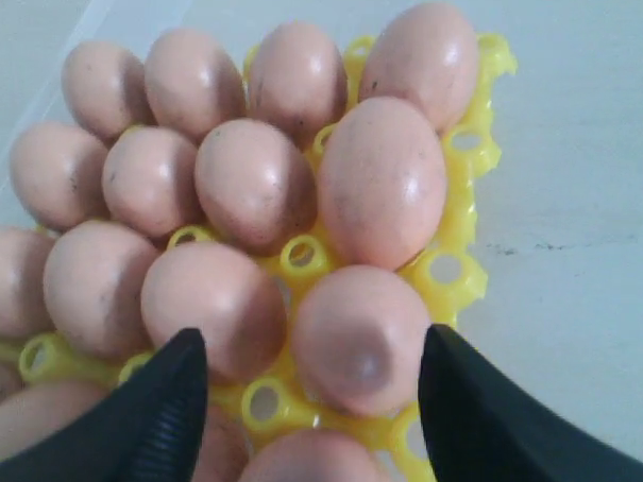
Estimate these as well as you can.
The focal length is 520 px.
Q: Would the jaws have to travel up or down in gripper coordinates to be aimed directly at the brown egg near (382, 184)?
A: up
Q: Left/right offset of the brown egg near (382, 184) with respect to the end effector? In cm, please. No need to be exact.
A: 2 right
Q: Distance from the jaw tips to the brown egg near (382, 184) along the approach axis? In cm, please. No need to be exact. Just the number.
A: 5
